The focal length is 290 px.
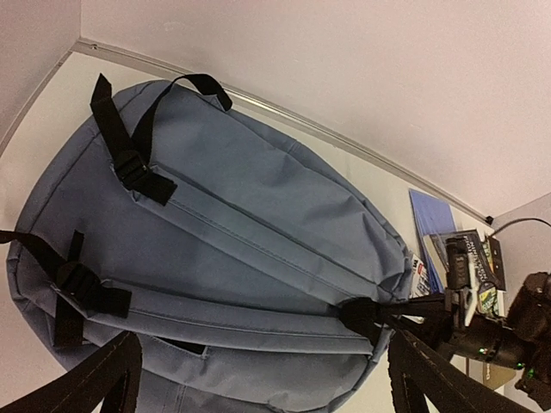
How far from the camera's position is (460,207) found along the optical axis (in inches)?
26.58

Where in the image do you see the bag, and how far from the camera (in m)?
[233, 233], 0.307 m

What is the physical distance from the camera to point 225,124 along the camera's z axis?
32.9 centimetres

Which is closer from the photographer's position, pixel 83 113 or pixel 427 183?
pixel 83 113

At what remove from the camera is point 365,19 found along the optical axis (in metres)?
0.330

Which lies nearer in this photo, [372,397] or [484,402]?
[484,402]

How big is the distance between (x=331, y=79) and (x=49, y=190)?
0.418 metres

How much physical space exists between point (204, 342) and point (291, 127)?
35.2 centimetres

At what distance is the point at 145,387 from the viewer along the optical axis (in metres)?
0.211

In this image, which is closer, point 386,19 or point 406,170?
point 386,19

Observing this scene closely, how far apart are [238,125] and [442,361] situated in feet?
1.025

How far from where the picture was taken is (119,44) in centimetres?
40.0

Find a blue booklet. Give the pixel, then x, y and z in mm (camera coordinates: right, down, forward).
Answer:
(435, 225), at (350, 52, 546)

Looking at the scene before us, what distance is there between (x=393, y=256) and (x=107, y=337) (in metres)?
0.340

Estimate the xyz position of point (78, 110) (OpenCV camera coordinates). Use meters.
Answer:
(-0.258, -0.124, 0.330)

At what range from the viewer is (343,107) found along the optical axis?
1.592ft

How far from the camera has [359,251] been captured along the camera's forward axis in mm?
351

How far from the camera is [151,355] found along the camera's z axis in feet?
0.734

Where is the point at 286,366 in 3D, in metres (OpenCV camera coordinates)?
(0.019, 0.175, 0.276)
